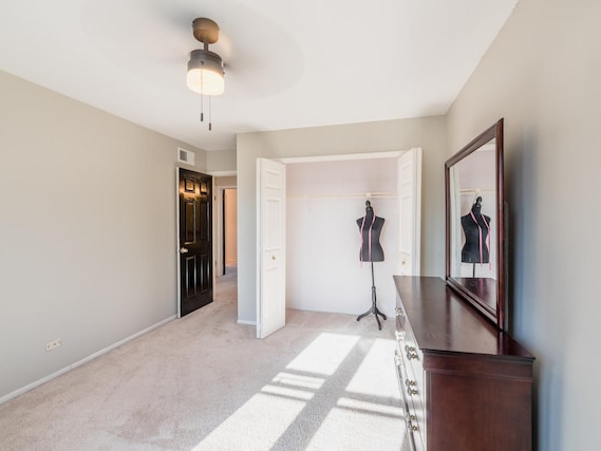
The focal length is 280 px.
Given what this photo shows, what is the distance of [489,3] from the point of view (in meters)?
1.45

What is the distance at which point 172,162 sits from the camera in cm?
378

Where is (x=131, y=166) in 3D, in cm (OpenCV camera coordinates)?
(-194, -68, 314)

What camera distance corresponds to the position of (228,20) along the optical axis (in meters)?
1.53

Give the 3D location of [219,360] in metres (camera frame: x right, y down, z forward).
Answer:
(-0.80, 1.32, 2.70)

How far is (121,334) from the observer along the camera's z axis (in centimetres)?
303

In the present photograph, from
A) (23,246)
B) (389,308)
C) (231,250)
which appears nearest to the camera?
(23,246)

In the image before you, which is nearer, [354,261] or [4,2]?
[4,2]

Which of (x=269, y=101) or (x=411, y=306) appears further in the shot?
(x=269, y=101)

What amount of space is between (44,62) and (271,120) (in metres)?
1.93

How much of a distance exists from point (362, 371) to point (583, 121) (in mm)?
2341

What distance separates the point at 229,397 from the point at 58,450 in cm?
104

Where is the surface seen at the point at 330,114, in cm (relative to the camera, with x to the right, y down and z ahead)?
(30, -117, 297)

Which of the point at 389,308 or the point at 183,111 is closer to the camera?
the point at 183,111

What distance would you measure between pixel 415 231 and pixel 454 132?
0.98 meters

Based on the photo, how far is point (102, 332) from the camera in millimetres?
2806

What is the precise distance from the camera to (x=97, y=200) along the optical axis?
2.73 meters

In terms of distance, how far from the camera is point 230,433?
1.79 meters

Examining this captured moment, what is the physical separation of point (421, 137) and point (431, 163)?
295 mm

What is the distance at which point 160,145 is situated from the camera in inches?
140

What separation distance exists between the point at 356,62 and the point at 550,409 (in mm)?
2106

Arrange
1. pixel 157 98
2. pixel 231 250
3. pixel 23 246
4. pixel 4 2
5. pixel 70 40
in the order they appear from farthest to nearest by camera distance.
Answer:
pixel 231 250, pixel 157 98, pixel 23 246, pixel 70 40, pixel 4 2

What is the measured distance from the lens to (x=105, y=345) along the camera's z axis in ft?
9.27
